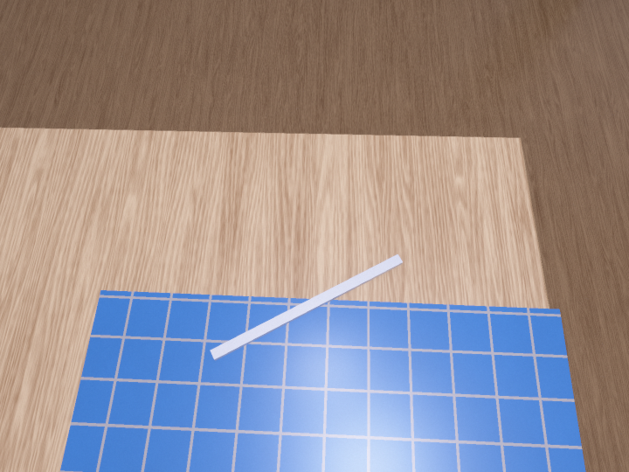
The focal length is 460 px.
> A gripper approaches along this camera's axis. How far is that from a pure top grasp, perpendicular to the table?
about 22°
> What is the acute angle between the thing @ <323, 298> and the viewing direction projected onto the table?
about 63°
